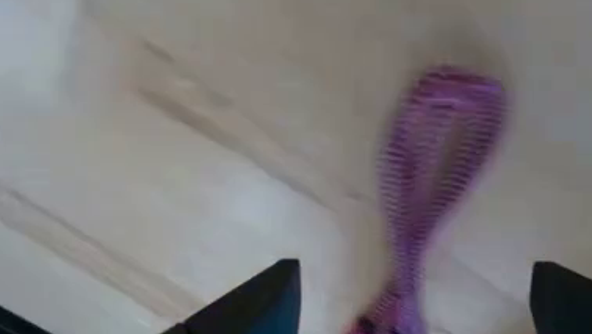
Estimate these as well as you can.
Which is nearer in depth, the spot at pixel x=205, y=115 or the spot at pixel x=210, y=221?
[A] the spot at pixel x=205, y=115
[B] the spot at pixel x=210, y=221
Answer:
[A]
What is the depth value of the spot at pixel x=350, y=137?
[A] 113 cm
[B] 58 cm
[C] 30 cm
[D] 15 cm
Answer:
[D]
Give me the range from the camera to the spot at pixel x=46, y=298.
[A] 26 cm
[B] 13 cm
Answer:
[A]
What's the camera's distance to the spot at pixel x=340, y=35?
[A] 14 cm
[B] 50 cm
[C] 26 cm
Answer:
[A]
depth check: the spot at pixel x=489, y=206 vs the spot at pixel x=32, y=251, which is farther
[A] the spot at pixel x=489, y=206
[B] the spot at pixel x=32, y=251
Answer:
[B]
